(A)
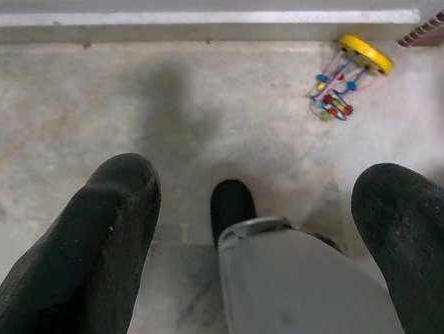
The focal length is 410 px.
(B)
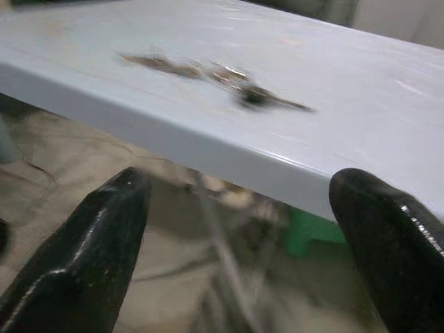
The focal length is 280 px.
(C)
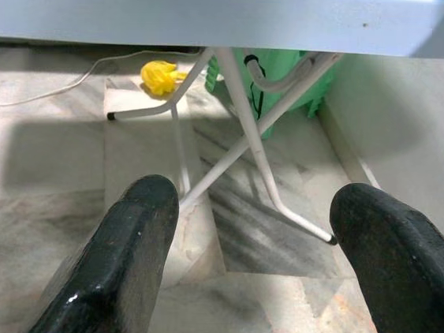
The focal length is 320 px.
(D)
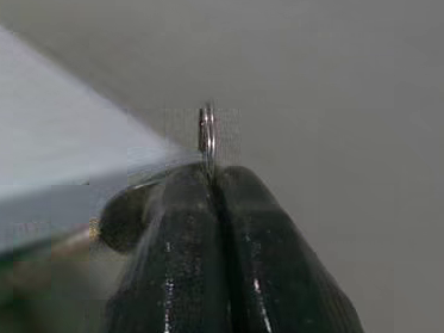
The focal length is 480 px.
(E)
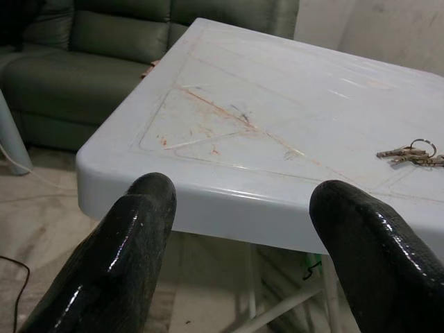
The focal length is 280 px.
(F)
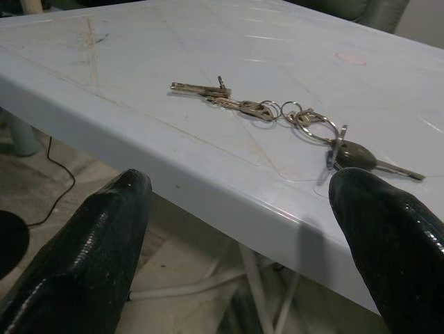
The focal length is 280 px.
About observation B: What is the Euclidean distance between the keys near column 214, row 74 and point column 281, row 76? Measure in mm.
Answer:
About 92 millimeters
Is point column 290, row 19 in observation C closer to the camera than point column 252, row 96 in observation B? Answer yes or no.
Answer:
Yes
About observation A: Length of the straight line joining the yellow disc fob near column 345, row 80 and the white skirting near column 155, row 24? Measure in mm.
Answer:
About 309 millimeters
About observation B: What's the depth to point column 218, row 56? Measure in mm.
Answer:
About 392 millimeters
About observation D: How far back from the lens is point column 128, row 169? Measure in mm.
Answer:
About 324 millimeters
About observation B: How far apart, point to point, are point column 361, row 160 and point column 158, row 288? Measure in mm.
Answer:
About 829 millimeters
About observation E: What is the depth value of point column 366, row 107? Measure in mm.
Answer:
About 415 millimeters
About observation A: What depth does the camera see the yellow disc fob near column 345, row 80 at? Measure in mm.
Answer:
About 637 millimeters
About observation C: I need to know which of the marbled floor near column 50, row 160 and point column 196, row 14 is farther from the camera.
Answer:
The marbled floor near column 50, row 160
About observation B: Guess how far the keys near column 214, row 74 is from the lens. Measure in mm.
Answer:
About 329 millimeters
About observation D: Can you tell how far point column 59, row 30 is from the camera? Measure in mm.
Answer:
About 867 millimeters
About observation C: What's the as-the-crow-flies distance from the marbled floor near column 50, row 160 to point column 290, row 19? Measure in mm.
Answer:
About 933 millimeters
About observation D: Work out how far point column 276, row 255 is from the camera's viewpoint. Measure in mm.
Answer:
About 68 millimeters
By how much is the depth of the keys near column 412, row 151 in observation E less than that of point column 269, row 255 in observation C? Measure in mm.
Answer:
587 millimeters
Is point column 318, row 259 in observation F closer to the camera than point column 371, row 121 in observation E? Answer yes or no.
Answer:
Yes
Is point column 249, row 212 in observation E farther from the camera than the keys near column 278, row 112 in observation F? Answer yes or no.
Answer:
No
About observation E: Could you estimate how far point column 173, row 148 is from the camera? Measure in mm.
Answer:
About 210 millimeters
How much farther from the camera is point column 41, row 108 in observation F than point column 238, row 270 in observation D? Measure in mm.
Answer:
161 millimeters
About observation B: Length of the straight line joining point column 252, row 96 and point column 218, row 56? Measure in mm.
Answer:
About 131 millimeters
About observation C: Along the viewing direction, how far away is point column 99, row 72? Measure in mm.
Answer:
About 1211 millimeters
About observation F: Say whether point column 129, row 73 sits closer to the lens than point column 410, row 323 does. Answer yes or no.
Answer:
No
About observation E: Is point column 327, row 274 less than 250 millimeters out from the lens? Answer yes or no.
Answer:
No
